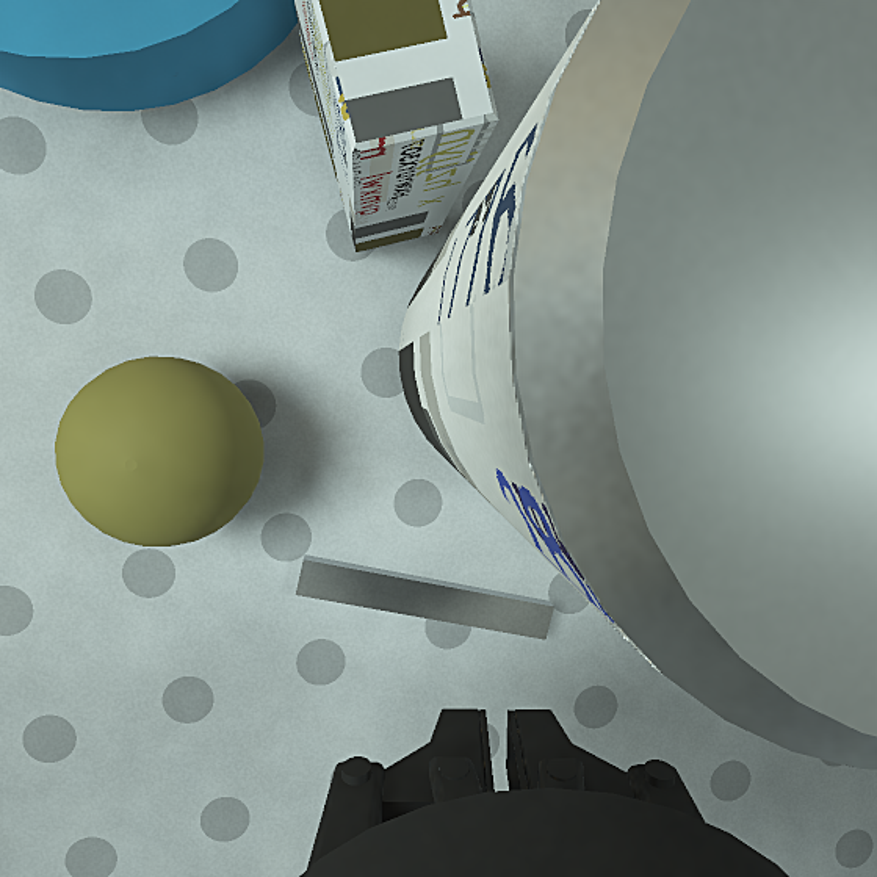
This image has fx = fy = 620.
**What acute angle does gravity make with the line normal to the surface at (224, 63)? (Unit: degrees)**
90

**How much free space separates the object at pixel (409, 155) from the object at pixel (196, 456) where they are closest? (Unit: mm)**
41

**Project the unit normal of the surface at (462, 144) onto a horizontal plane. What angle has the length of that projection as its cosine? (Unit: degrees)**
0

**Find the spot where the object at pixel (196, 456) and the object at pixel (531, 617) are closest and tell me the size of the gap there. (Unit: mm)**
22

